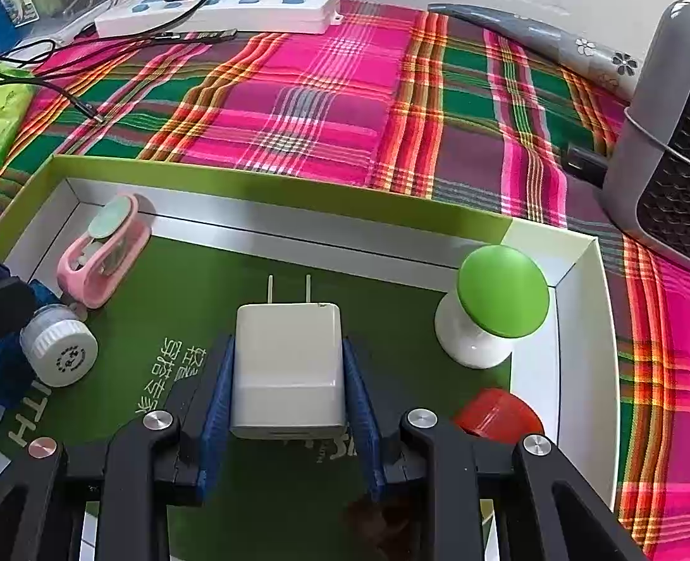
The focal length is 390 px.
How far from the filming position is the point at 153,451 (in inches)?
2.64

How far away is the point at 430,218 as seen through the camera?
5.27 inches

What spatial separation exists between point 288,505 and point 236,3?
35.6 centimetres

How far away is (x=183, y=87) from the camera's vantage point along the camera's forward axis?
0.22 meters

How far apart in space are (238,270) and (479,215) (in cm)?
9.3

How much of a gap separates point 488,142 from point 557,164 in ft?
0.16

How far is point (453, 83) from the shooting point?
0.24m

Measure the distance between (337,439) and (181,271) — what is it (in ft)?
0.29

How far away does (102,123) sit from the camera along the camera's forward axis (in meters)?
0.20

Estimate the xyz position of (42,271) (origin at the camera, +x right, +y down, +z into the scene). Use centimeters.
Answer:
(-14.1, -0.1, 14.2)

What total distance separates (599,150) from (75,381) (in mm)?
313

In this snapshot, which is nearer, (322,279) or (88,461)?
(88,461)

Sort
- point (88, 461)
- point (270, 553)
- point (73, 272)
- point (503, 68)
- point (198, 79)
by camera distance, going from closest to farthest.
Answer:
point (88, 461) < point (270, 553) < point (73, 272) < point (198, 79) < point (503, 68)

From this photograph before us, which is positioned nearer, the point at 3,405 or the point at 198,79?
the point at 3,405

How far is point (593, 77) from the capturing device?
25.6cm

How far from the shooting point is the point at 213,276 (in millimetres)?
148

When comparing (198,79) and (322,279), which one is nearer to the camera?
(322,279)

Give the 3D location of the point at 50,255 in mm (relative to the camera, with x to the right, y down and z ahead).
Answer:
(-140, -9, 148)

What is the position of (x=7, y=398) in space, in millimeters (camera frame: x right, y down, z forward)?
(-128, 51, 104)

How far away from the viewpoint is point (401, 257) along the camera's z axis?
15.3cm

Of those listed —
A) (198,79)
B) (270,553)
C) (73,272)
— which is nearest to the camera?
(270,553)

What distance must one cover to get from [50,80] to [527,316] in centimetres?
40.1

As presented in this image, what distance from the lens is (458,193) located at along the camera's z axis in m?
0.18
